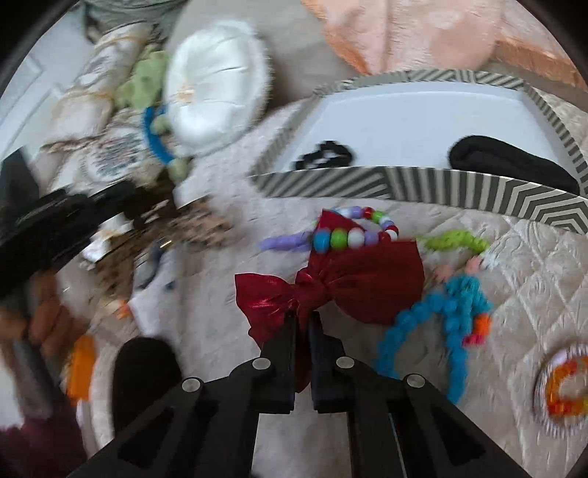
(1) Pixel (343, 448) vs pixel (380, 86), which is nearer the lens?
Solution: pixel (343, 448)
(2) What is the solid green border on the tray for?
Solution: The border isn't green; it's black-and-white striped.
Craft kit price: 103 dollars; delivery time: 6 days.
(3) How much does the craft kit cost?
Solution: The craft kit costs 103 dollars.
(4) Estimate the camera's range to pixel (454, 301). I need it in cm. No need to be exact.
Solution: around 9 cm
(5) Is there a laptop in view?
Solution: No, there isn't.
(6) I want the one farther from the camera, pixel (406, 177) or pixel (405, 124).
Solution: pixel (405, 124)
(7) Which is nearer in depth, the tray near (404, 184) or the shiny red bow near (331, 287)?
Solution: the shiny red bow
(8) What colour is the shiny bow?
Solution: Dark red
